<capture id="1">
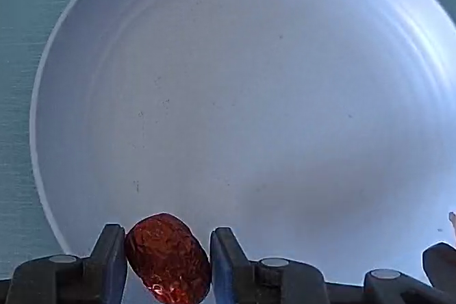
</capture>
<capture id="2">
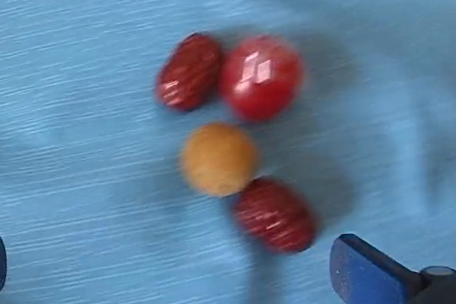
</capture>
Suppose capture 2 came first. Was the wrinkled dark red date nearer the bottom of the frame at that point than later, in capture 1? no
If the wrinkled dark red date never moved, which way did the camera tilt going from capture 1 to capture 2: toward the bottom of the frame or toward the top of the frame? toward the bottom of the frame
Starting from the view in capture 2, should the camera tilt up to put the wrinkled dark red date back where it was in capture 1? yes
